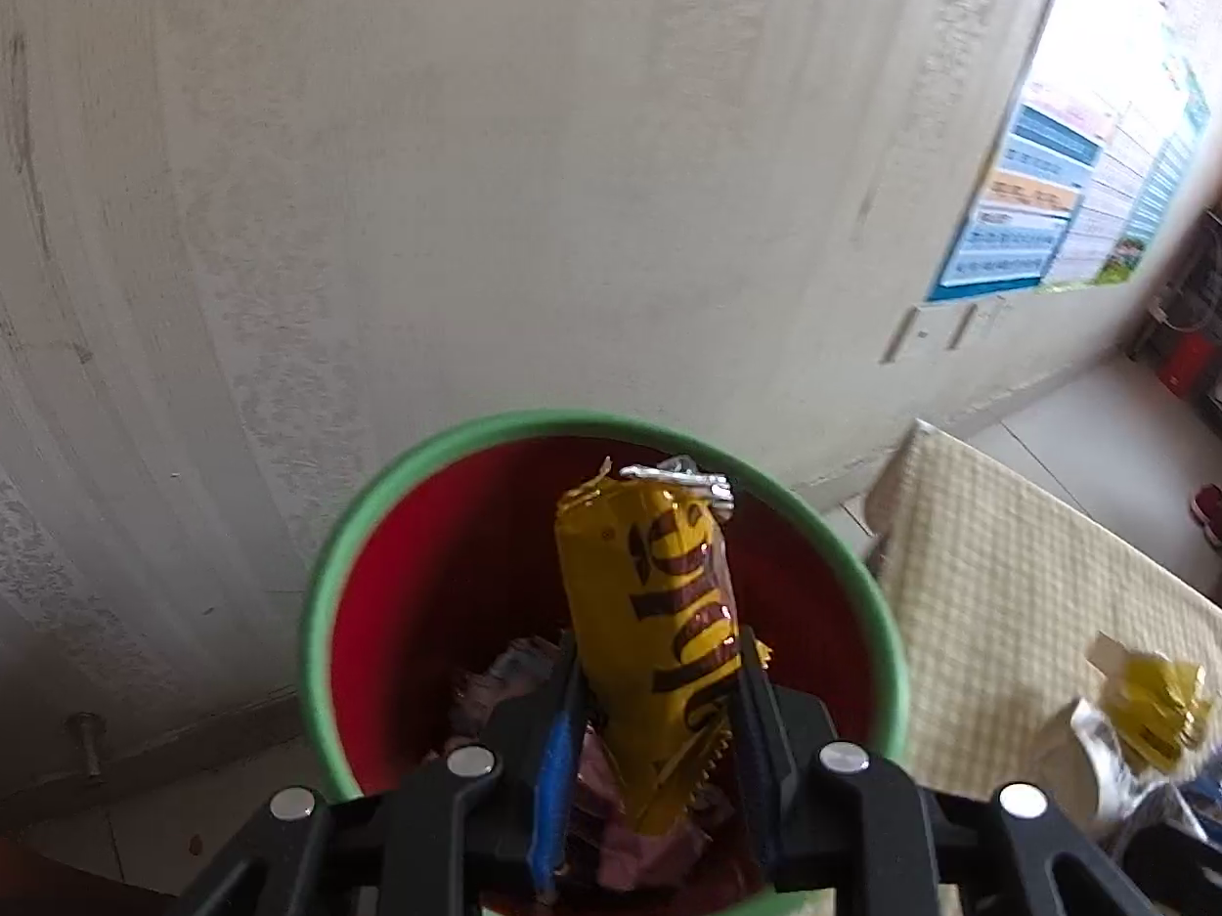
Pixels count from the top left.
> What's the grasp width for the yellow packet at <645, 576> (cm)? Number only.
2.8
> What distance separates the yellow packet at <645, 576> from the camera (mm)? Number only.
96
